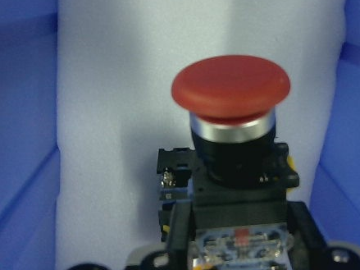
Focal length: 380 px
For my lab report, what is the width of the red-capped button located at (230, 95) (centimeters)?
I'd put it at 4.5 centimeters.

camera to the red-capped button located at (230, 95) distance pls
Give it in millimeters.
About 135 millimeters from the camera.

